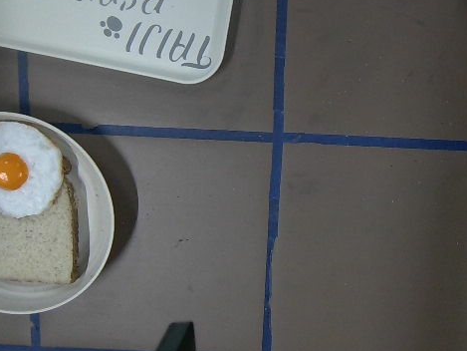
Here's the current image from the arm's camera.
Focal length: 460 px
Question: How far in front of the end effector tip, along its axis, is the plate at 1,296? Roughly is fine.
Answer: It's 29 cm.

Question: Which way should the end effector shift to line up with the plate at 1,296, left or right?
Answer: left

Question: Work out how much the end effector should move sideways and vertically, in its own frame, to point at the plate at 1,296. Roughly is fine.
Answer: Shift 31 cm left and 11 cm down.

